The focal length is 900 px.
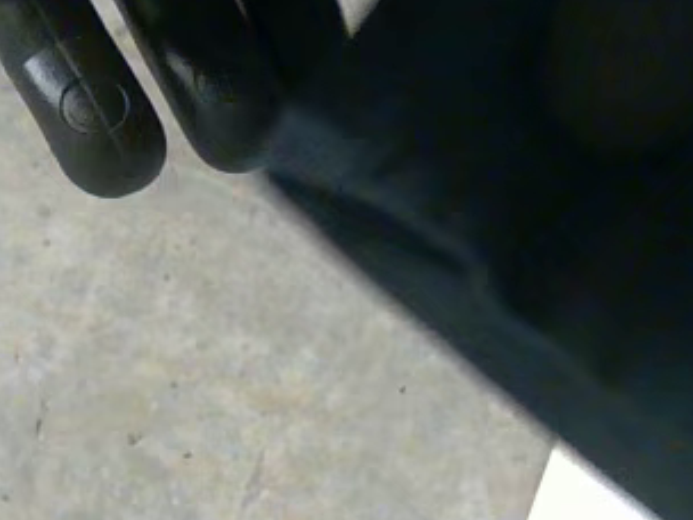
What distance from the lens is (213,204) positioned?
50.6 cm

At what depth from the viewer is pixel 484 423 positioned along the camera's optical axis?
19.66 inches

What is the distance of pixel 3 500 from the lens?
479 millimetres

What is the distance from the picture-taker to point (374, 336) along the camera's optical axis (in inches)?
19.76

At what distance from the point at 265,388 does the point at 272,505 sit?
0.199ft

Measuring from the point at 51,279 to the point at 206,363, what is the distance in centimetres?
9.8

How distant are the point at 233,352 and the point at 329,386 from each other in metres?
0.056

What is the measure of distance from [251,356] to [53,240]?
5.04 inches

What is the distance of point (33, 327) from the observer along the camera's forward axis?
491mm

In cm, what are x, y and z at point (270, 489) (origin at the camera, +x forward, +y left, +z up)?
(48.8, 4.1, -12.1)

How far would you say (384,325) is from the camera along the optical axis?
50.4cm

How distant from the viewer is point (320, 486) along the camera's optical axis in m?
0.490

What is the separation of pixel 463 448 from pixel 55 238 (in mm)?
253

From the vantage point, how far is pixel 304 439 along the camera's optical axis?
19.38 inches

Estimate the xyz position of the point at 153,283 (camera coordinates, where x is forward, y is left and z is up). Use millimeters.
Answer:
(498, 107, -13)

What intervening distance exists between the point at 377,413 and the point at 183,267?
13.3cm

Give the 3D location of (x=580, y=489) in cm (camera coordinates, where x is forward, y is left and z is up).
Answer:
(43.0, -11.0, -10.7)

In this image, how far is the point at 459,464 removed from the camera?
1.626 ft
